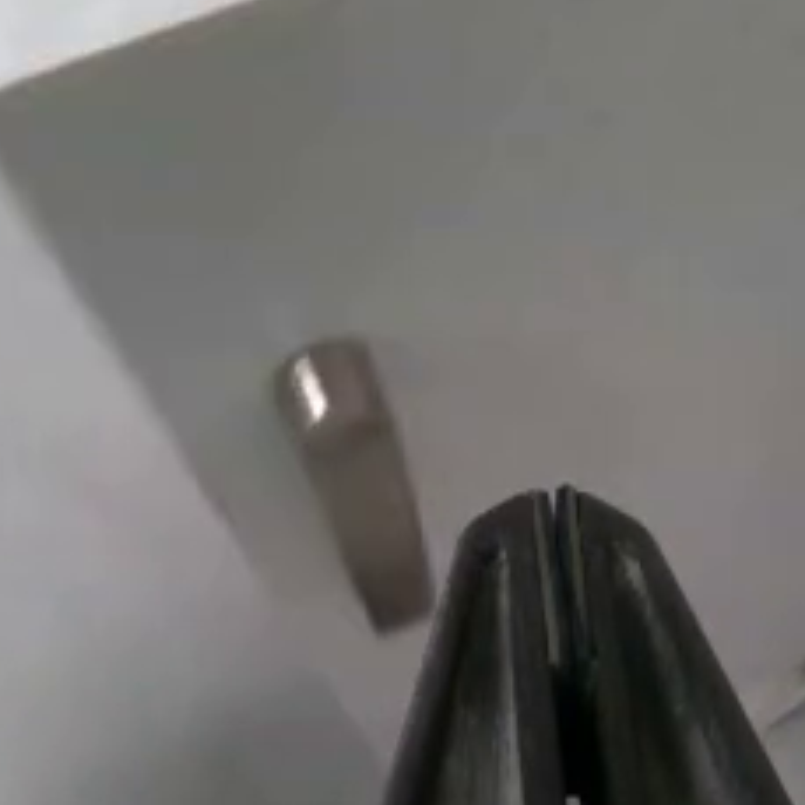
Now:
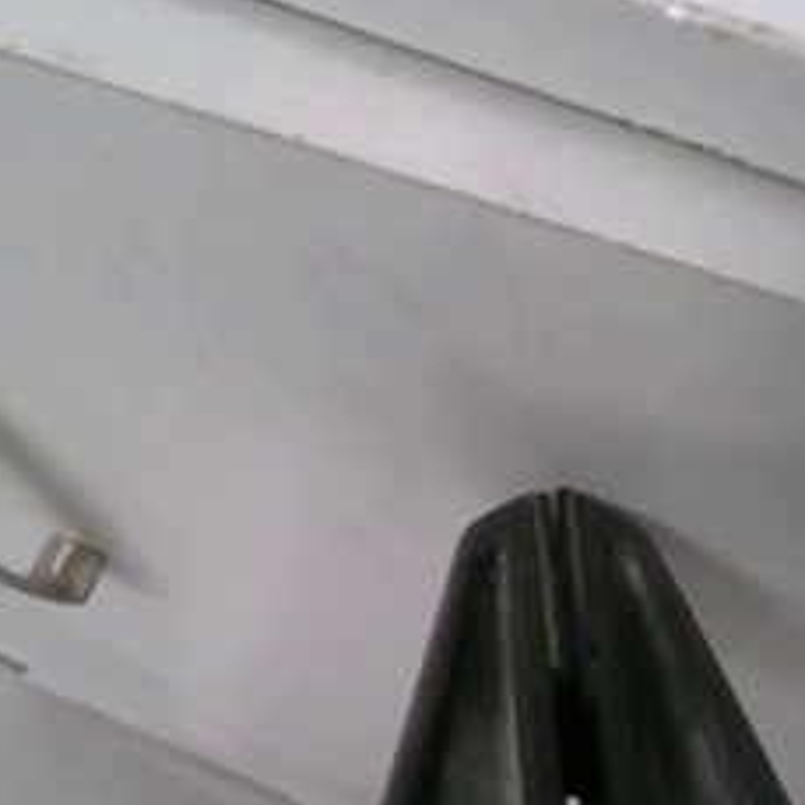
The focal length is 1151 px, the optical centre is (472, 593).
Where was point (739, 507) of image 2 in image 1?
out of view
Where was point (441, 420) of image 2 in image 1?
out of view
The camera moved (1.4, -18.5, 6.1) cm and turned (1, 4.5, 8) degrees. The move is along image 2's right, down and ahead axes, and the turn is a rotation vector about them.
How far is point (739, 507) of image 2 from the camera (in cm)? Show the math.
Match in image 1: out of view, so can't triangulate
Depth by eye ≈ 19.5 cm
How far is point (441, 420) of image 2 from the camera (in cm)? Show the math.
Match in image 1: out of view, so can't triangulate
Depth by eye ≈ 20.8 cm
